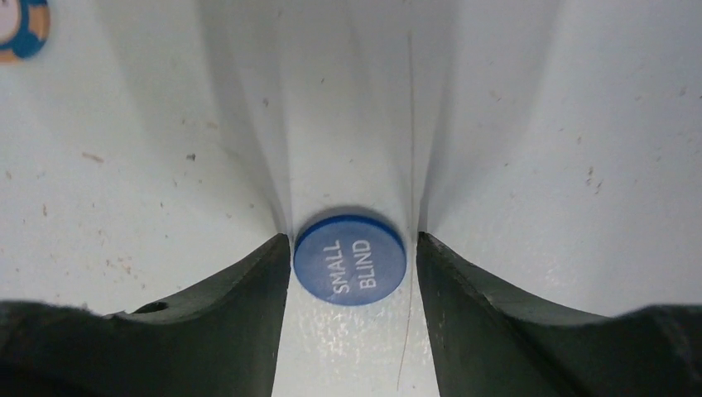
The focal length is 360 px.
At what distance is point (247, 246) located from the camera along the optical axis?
15.3cm

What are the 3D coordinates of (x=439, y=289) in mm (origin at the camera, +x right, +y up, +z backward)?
(26, -27, -107)

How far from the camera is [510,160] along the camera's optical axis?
13.1 centimetres

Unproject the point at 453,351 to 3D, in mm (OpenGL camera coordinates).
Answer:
(26, -40, -93)

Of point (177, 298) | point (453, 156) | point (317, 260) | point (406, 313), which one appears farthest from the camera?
point (406, 313)

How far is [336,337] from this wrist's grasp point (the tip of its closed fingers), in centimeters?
6.4

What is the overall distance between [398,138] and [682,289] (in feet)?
0.503

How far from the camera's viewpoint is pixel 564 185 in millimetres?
136

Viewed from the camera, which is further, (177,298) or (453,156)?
(453,156)

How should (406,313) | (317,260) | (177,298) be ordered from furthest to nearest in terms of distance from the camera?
(406,313) → (317,260) → (177,298)

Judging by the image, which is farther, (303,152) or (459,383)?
(303,152)

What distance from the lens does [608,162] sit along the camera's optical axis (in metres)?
0.131

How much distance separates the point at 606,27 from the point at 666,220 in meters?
0.087

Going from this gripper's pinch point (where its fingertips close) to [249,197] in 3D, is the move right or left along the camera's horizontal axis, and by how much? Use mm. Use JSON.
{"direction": "left", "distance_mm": 41}

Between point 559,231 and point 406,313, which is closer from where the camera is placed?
point 559,231

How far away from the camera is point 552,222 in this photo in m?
0.145

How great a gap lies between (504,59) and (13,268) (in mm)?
222

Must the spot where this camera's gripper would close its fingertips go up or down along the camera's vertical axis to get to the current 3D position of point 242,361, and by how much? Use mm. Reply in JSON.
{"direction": "down", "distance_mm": 21}

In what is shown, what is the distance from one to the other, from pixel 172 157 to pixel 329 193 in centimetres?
6.0

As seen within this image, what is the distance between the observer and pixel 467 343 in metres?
0.082

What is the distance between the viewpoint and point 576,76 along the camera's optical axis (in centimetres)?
11.5

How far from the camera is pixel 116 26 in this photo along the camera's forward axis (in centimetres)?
11.0

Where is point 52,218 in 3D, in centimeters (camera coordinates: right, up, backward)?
(-12.6, -0.8, -14.7)

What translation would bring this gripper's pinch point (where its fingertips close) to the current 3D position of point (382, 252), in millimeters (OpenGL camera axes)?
(12, -5, 0)

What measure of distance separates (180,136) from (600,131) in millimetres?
150

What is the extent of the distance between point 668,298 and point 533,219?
3.39 inches

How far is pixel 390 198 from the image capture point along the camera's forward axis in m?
0.140
